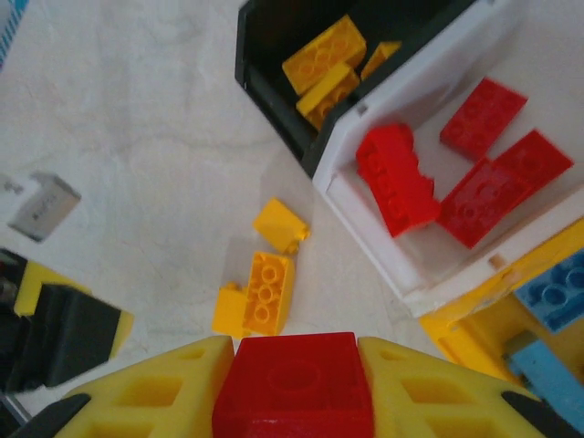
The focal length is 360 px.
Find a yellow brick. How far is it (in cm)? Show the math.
Position in the image: (341, 43)
Opposite edges: (292, 85), (360, 34)
Size in the image = √((360 - 292)² + (85 - 34)²) = 85 px
Real size ≈ 6.5 cm
Distance from the camera = focal length × real size / size in the image = 360 × 6.5 / 85 = 27.5 cm
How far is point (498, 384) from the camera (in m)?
0.065
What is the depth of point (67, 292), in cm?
22.0
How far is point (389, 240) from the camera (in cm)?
23.2
